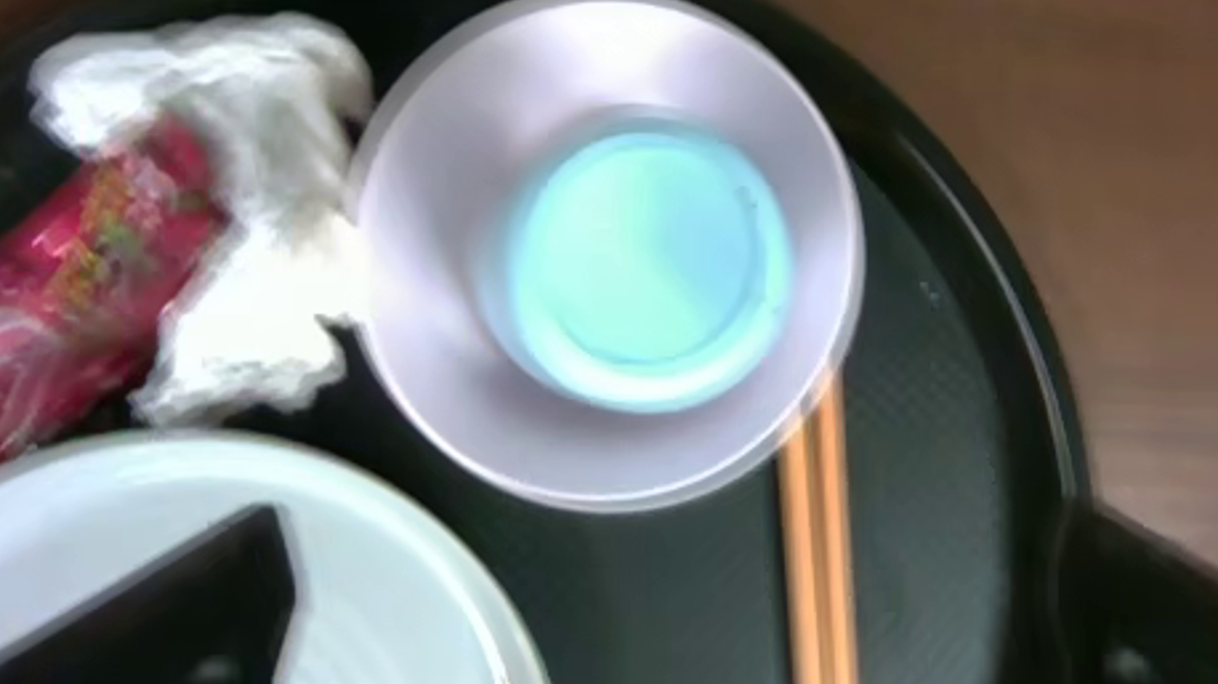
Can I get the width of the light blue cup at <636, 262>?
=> It's about 5.6 centimeters across.
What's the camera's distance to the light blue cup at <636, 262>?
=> The camera is 16.2 centimeters from the light blue cup at <636, 262>.
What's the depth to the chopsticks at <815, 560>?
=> 25.1 centimeters from the camera.
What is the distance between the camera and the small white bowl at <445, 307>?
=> 20.9 centimeters from the camera.
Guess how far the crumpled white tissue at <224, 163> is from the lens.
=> That's 21.4 centimeters.
